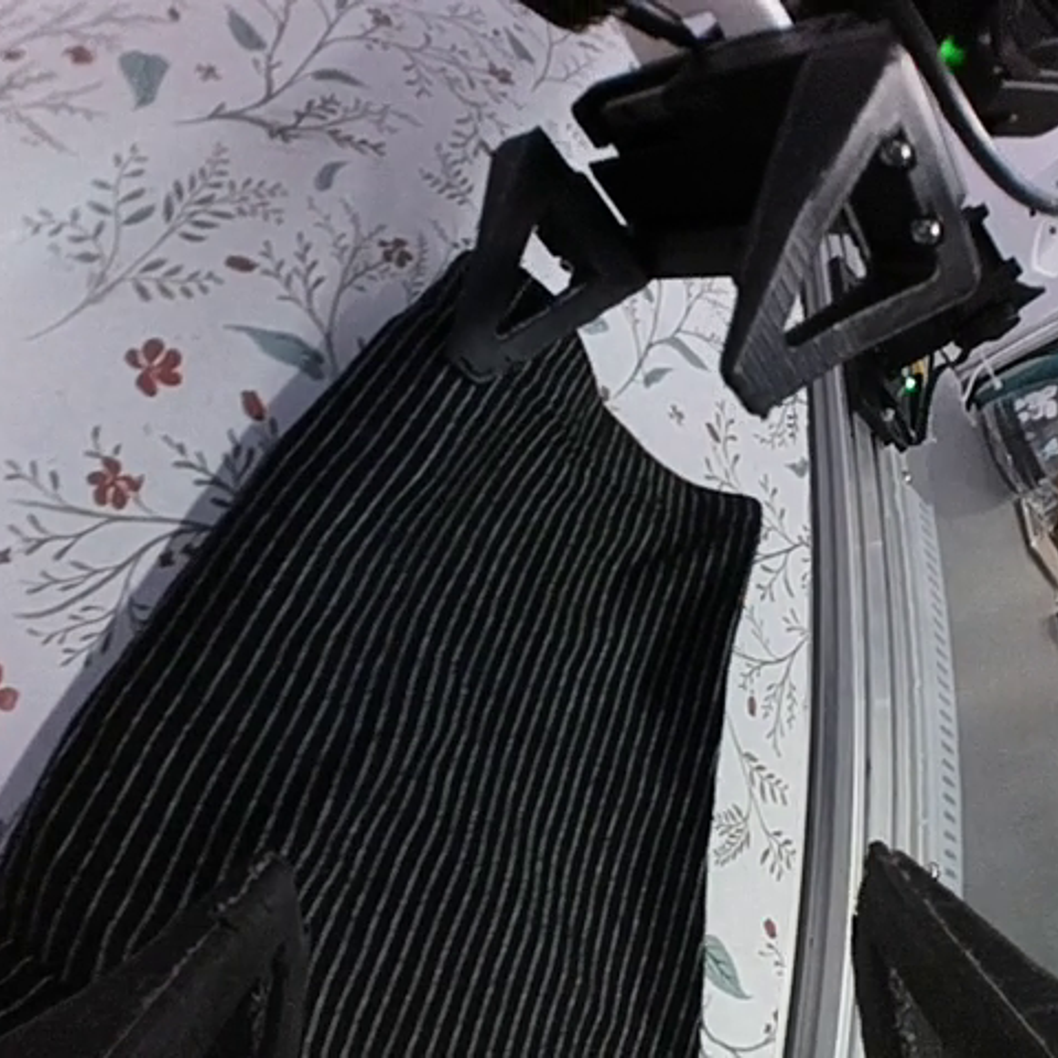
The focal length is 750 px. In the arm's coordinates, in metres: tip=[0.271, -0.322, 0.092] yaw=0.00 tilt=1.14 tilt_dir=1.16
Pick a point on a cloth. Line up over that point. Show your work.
Cloth: pixel (430, 673)
Spot straight below the gripper: (350, 897)
Error right in the picture ≈ 0.017 m
Error up in the picture ≈ 0.058 m
Picture right, in the arm's axes = (cos(yaw), sin(yaw)) = (cos(0.00), sin(0.00)) = (1.000, 0.000)
Picture up, in the arm's axes = (-sin(yaw), cos(yaw)) = (0.000, 1.000)
Move = error right × picture right + error up × picture up = 0.017 × (1.000, 0.000) + 0.058 × (0.000, 1.000) = (0.017, 0.058) m
Goal = tip + move = (0.271, -0.322) + (0.017, 0.058) = (0.288, -0.264) m
Distance to move = √(0.017² + 0.058²) = 0.060 m
Lined up to begin with (within 0.02 m)? 0.060 ≥ 0.02, so no
